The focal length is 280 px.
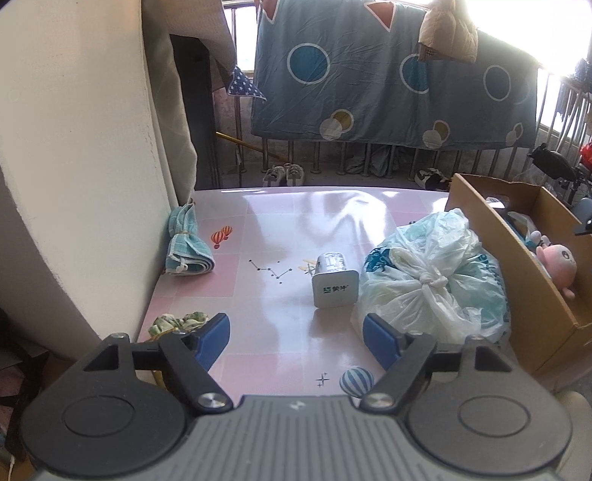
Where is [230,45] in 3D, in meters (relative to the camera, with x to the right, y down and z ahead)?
(-0.140, -0.418, 0.480)

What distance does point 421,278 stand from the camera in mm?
305

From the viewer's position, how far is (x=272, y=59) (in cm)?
117.2

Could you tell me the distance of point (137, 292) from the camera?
36.4cm

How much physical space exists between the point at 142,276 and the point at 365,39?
137.2cm

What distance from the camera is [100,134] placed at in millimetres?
259

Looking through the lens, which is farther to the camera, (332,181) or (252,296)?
(332,181)

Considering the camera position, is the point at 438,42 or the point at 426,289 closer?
the point at 426,289

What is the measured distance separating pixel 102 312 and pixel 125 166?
0.197 m

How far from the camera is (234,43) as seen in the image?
483 millimetres

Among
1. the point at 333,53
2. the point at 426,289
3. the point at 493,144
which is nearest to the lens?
the point at 426,289

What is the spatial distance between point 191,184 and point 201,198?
5.1cm

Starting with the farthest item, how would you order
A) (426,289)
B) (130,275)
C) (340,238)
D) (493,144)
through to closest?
(493,144) > (340,238) > (130,275) > (426,289)

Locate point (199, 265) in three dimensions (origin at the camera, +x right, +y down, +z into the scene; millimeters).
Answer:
(-153, 39, 423)

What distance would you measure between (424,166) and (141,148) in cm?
158.4

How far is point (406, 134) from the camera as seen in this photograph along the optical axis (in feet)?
4.500

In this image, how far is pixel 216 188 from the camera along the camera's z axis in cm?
92.8

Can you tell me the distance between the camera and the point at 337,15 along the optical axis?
1013mm

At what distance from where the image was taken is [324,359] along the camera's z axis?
0.311 metres

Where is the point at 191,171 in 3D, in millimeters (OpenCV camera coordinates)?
(-217, -144, 546)

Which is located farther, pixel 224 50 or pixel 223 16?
pixel 224 50

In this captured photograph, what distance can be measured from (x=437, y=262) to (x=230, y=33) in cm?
55.1

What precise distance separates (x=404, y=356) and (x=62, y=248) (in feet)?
0.994
